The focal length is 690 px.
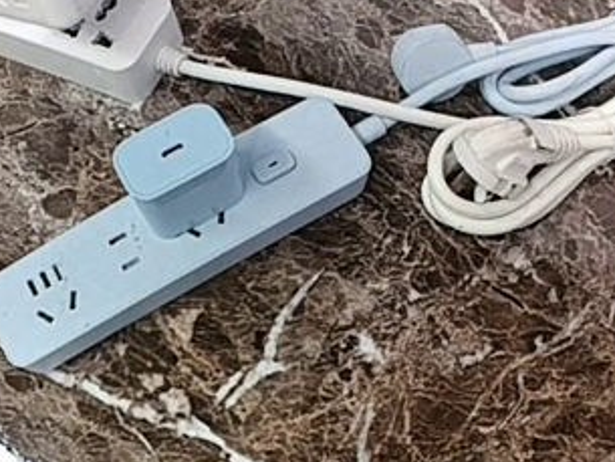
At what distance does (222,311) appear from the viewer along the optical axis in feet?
0.970

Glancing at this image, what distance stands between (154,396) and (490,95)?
0.205 meters

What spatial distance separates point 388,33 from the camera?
345 mm

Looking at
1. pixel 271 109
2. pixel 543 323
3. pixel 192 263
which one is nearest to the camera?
pixel 192 263

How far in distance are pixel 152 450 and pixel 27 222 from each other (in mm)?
123

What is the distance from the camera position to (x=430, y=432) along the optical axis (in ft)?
0.918

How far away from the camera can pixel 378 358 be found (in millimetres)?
290

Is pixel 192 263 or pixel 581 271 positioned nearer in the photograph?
pixel 192 263

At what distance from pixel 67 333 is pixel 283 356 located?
9.1 centimetres

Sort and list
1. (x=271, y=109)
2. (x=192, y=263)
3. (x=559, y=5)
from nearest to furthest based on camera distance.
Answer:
(x=192, y=263)
(x=271, y=109)
(x=559, y=5)

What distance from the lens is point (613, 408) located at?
0.284 m

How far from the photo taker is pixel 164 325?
29.3 cm

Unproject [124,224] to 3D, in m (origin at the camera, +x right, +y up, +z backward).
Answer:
(-0.076, 0.003, -0.280)

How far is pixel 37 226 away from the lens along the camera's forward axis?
12.14 inches

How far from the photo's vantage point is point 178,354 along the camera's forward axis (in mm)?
289

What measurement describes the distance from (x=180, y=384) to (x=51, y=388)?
0.192 ft

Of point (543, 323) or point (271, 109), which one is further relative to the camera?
point (271, 109)

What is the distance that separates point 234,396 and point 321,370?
38 millimetres

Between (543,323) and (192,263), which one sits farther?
(543,323)

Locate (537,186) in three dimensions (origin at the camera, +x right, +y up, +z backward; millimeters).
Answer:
(100, 21, -293)

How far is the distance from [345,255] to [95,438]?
0.135 meters

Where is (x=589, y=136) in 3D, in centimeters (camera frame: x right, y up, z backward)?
(12.8, 4.5, -29.7)

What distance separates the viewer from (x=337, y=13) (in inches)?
13.73
